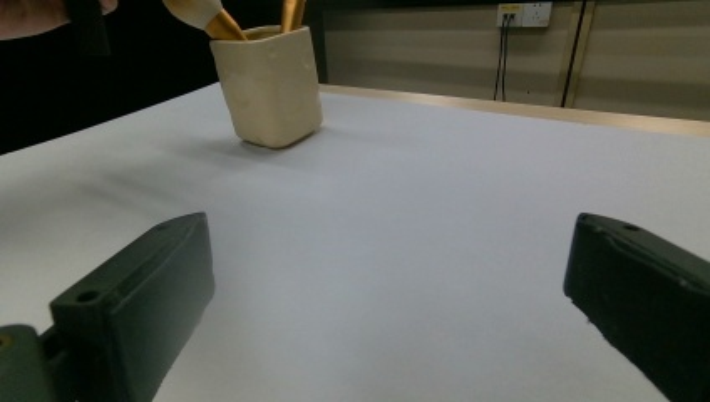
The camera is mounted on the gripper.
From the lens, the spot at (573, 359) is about sixteen centimetres away.
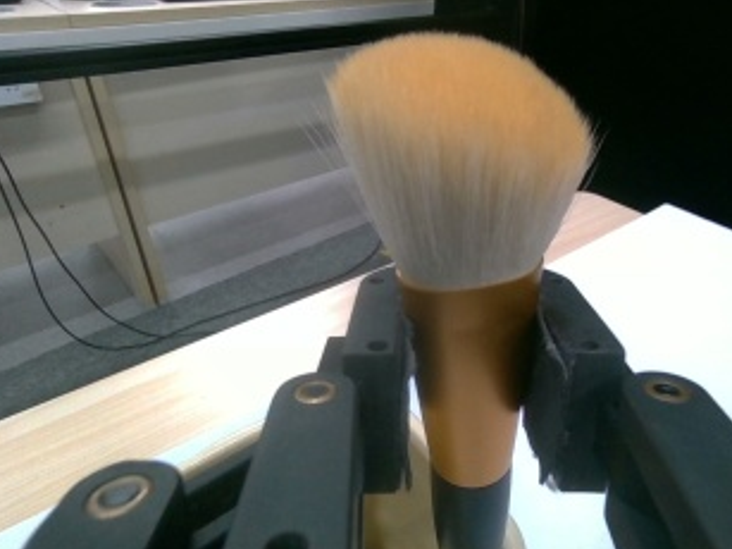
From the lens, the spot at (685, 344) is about thirty-four centimetres away.
